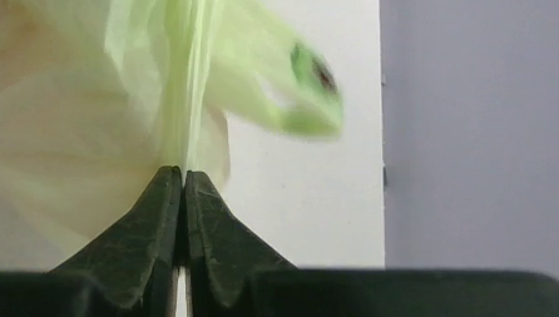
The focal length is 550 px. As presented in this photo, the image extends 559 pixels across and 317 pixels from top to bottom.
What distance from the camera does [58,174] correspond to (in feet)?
0.550

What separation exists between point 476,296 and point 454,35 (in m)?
0.673

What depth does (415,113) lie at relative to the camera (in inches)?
27.06

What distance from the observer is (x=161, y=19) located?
14.7 cm

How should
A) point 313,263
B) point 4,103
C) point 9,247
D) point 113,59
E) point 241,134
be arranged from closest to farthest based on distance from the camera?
point 113,59 < point 4,103 < point 9,247 < point 241,134 < point 313,263

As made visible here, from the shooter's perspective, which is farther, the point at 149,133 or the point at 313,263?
the point at 313,263

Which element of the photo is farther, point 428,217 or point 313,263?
point 428,217

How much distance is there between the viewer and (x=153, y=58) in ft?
0.484

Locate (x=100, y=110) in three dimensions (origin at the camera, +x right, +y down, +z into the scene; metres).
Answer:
(-0.052, -0.014, 0.151)

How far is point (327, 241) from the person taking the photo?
0.545 m

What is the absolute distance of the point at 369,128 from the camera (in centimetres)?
63.1

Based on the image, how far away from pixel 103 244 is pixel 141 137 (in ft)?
0.215

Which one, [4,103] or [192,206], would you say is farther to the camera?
[4,103]

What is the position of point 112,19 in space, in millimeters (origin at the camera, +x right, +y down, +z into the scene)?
(-45, -37, 139)

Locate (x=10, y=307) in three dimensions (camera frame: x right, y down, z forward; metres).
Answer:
(-0.016, 0.009, 0.030)

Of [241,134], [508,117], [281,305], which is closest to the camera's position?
[281,305]

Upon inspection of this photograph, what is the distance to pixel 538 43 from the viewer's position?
619mm

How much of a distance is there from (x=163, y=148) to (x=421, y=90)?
1.884 feet

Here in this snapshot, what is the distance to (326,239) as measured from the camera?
0.541 meters

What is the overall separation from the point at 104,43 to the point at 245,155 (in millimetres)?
290

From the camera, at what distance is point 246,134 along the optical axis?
16.97 inches

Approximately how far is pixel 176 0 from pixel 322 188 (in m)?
0.402

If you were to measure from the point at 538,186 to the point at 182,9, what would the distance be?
1.842ft
